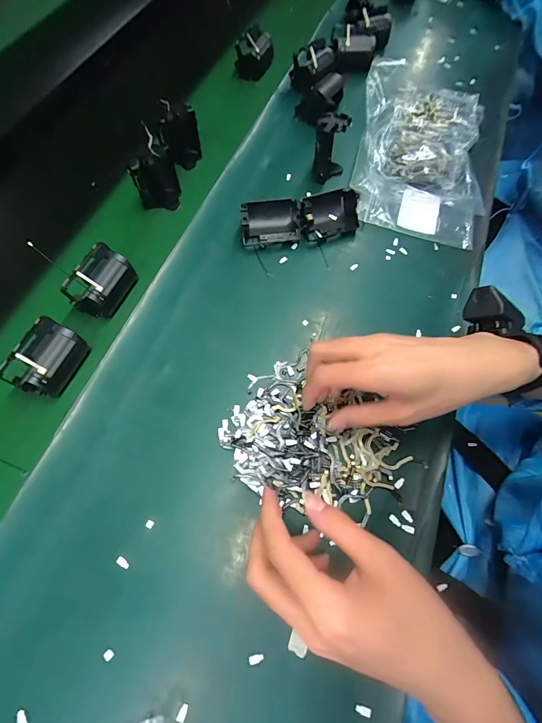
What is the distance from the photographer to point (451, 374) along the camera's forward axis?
259mm

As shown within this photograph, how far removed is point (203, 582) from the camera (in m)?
0.29

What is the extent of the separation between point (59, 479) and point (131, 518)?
0.07 meters

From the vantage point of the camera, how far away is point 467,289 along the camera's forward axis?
410 mm

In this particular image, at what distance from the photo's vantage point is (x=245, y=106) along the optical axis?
0.63 meters

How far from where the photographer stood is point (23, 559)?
282 mm

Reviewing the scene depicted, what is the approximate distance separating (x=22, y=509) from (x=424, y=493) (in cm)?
35.9

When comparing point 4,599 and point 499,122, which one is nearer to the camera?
point 4,599

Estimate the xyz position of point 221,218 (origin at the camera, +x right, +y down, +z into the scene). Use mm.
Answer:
(-66, -190, 452)

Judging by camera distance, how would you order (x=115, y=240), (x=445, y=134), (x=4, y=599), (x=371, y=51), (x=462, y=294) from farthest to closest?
(x=371, y=51), (x=445, y=134), (x=115, y=240), (x=462, y=294), (x=4, y=599)

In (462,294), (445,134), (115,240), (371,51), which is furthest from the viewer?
(371,51)

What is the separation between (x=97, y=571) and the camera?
288 millimetres

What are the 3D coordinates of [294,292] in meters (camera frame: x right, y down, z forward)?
(0.028, -0.082, 0.401)

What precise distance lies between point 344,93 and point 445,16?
1.863 ft

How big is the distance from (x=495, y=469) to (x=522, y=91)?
0.91 metres

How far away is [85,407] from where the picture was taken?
1.095ft

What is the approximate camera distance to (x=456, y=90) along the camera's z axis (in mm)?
568

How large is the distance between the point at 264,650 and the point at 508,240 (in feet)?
2.29

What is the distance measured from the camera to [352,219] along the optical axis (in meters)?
0.42

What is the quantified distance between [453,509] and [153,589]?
0.36 metres

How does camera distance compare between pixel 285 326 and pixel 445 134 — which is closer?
pixel 285 326

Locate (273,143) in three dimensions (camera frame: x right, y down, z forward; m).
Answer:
(0.003, -0.317, 0.495)

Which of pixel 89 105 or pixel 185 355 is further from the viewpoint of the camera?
pixel 89 105
